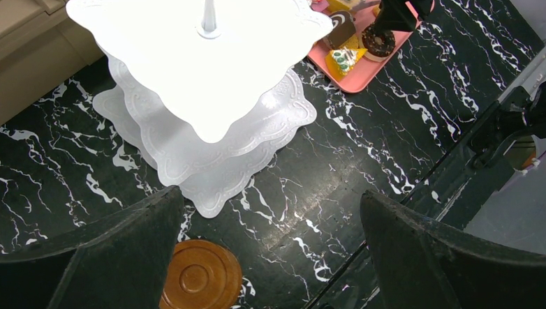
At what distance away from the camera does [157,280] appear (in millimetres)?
118

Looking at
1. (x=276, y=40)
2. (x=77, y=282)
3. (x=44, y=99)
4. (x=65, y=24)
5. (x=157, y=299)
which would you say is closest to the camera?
(x=77, y=282)

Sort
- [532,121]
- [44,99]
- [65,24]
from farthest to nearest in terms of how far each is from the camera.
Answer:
[532,121] > [44,99] > [65,24]

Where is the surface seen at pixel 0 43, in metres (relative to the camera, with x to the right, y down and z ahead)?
(-0.254, -0.103, 0.280)

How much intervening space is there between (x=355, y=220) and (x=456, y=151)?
0.26m

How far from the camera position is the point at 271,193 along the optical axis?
1.614ft

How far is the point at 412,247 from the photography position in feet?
0.31

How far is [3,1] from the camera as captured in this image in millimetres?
271

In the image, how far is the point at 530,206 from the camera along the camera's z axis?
1.981ft

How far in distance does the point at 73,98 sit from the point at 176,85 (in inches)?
12.59

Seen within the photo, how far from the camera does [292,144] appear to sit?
1.680ft

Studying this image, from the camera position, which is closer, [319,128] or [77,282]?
[77,282]

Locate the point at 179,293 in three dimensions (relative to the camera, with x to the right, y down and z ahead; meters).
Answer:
(-0.127, 0.189, 0.409)

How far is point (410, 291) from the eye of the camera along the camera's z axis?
0.310ft

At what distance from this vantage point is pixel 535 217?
0.60 metres

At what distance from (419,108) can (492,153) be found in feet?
0.56

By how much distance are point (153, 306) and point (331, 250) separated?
0.42 m

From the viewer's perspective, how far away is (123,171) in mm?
448

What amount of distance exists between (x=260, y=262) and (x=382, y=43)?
440mm

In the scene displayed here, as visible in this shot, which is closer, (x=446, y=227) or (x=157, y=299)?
(x=446, y=227)

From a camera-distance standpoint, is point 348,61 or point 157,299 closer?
point 157,299

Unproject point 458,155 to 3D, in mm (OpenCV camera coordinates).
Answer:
(363, 3, 583)

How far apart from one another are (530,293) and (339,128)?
0.49 metres
